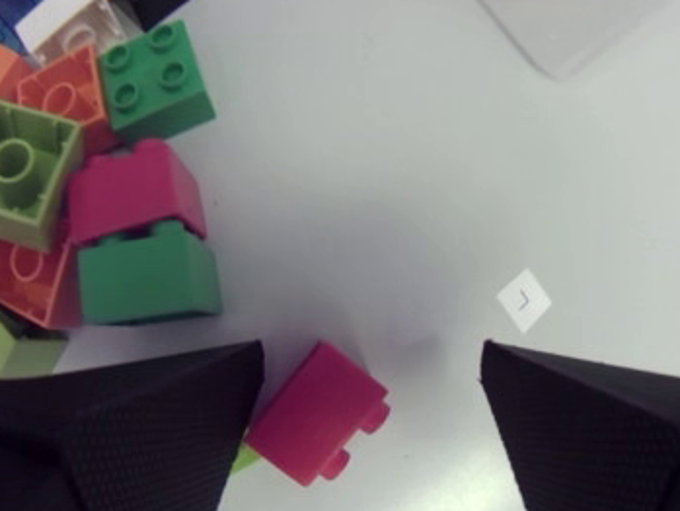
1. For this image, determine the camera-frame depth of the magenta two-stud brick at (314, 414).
0.108 metres
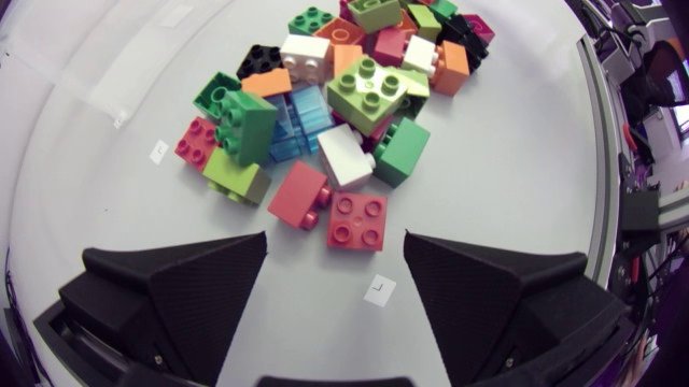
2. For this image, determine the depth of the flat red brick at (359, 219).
0.133 metres
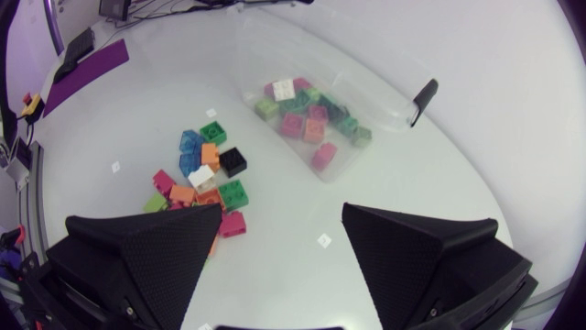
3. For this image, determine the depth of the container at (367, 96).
0.155 metres
